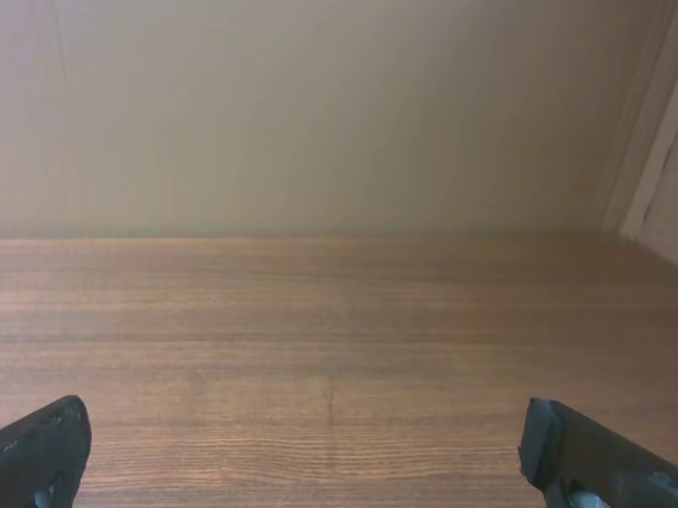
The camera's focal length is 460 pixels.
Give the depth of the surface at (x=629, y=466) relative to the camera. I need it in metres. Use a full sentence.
From the lens, the surface at (x=629, y=466) is about 0.070 m away.
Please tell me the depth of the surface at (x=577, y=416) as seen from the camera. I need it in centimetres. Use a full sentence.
The distance from the camera to the surface at (x=577, y=416) is 8.4 cm.
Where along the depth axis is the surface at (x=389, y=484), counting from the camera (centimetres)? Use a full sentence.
From where the picture was taken, the surface at (x=389, y=484) is about 29.1 cm away.
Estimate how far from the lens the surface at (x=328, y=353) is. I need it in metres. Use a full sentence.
The camera is separated from the surface at (x=328, y=353) by 0.405 m.
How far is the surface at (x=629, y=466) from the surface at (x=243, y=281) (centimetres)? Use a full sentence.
The segment joining the surface at (x=629, y=466) and the surface at (x=243, y=281) has a length of 46.5 cm.
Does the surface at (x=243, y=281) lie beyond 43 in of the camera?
no
